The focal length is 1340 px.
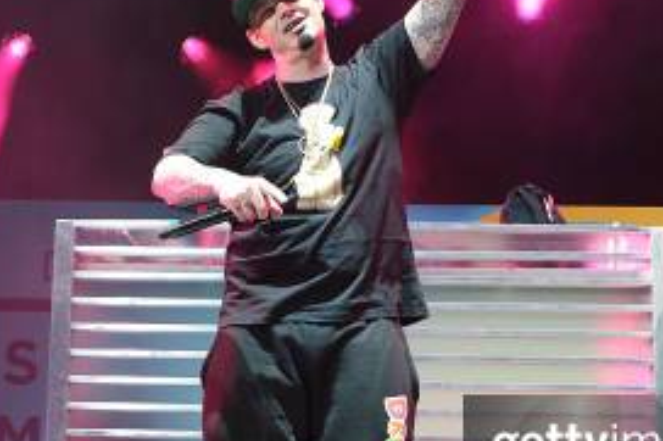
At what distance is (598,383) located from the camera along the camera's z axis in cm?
417

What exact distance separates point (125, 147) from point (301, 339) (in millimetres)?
4350

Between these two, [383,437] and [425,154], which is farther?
[425,154]

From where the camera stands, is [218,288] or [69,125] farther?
[69,125]

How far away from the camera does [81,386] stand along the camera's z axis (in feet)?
14.1

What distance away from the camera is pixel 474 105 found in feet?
22.2

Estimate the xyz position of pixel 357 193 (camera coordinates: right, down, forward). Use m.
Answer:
(0.05, -0.05, 2.71)

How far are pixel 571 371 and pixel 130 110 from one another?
11.1 ft

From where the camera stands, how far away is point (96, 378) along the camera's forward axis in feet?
13.7

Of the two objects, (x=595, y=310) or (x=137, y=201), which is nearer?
(x=595, y=310)

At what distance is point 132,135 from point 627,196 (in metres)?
2.51

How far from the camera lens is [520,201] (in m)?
4.44

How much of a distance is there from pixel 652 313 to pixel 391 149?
164cm

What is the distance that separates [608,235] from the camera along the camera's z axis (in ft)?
13.8

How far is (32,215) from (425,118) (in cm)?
205

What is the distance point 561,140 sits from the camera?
6707mm

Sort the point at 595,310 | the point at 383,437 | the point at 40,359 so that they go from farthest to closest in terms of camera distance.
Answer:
the point at 40,359 > the point at 595,310 > the point at 383,437

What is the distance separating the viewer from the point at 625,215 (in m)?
6.62

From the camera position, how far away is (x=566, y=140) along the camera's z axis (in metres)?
6.71

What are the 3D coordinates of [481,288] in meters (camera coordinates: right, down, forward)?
(0.47, 0.22, 4.22)

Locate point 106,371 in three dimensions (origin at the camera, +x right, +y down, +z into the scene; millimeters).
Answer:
(-966, 647, 5700)

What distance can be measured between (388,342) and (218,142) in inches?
21.4

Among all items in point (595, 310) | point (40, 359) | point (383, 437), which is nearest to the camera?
point (383, 437)
